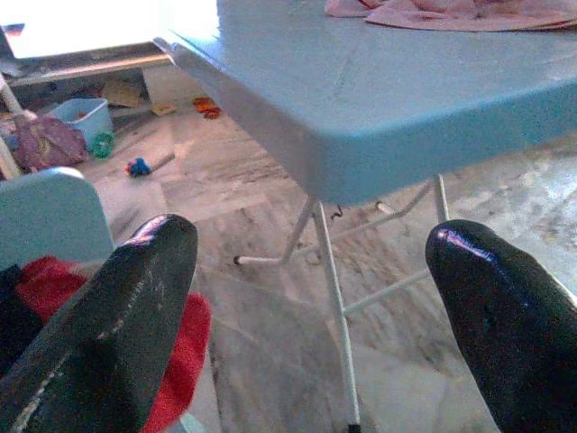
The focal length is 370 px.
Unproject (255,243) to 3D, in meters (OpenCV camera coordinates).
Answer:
(-0.118, 0.088, 1.168)

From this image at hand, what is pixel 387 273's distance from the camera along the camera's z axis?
3.424 feet

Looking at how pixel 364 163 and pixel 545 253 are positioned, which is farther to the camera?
pixel 545 253

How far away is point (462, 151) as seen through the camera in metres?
0.216

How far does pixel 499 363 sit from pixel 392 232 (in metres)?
1.149

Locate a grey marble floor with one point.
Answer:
(262, 353)

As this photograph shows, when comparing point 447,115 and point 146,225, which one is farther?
point 447,115

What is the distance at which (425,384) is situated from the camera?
2.625 feet

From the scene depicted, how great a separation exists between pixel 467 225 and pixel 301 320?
0.883m

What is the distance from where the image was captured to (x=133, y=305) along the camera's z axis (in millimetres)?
62

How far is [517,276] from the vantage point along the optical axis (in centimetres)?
6.7

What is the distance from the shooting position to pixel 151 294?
0.069 meters

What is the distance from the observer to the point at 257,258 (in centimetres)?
106.8

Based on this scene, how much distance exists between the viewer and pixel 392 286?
843 mm

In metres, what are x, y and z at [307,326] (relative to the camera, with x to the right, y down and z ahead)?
(0.039, 0.278, 0.919)

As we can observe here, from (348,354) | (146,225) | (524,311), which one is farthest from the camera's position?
(348,354)

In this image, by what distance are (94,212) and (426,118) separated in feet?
1.148

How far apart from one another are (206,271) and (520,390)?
1.063 m
